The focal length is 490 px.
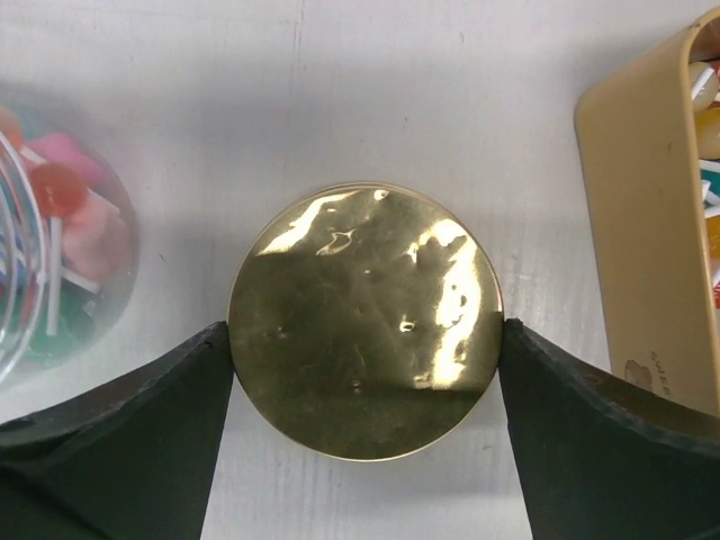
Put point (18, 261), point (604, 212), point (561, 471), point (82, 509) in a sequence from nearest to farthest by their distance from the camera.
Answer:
1. point (82, 509)
2. point (561, 471)
3. point (18, 261)
4. point (604, 212)

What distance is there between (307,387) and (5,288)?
0.261 feet

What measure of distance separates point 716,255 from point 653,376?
4.1 centimetres

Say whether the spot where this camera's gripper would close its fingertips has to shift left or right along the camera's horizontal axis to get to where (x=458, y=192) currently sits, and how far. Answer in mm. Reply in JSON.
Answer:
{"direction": "right", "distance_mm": 28}

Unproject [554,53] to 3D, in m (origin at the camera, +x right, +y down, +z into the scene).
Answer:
(0.061, -0.067, 0.149)

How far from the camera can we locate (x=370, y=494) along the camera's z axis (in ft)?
0.518

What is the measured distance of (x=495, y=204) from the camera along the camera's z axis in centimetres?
15.2

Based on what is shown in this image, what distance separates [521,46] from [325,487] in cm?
15.4

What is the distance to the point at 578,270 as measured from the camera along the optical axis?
0.503ft

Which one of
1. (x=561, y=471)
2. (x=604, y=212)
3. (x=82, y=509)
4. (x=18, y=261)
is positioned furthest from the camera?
(x=604, y=212)

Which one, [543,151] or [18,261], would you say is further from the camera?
[543,151]

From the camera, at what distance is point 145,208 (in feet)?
0.501

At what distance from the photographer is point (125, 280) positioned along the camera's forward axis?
150 millimetres

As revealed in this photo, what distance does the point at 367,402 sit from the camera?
13.7 cm

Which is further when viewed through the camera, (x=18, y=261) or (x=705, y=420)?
(x=18, y=261)

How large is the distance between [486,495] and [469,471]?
0.033ft

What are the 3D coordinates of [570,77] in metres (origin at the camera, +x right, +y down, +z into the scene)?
(0.066, -0.060, 0.150)

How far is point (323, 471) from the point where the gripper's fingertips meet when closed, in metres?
0.050

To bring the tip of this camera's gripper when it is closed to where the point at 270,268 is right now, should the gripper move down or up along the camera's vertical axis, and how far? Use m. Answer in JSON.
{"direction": "up", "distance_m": 0.020}

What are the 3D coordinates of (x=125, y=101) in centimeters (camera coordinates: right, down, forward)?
(-7.2, -5.2, 15.1)

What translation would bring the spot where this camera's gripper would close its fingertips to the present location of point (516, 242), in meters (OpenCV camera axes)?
(0.047, -0.028, 0.004)

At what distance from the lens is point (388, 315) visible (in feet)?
0.441

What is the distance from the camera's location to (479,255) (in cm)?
13.5

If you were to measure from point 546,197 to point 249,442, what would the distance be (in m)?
0.123

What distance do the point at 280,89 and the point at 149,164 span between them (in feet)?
0.154

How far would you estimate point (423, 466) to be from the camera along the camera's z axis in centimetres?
15.7

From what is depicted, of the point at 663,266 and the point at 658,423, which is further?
the point at 663,266
